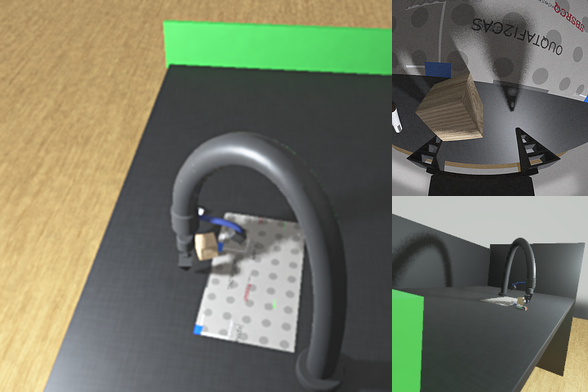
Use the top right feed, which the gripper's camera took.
Could you estimate how far the battery @ (396,119) is from the camera, in m?
Answer:
approximately 0.11 m
distance from camera to the surface at (540,65), in m?
Answer:
approximately 0.09 m
What's the depth of the surface at (555,67) in this frame, in m?
Answer:
approximately 0.09 m
